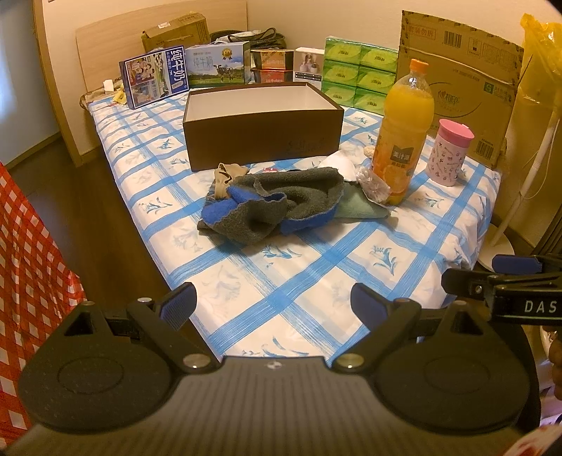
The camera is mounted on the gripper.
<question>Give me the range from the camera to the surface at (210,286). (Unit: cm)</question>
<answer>34.1 cm</answer>
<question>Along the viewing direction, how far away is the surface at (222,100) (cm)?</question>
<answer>66.5 cm</answer>
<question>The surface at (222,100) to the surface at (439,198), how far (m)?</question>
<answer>0.606 m</answer>
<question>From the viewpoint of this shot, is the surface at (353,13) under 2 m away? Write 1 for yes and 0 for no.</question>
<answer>1</answer>
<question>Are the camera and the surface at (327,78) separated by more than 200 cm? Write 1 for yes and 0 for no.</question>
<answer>0</answer>
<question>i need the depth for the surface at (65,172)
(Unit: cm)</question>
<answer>156.1 cm</answer>
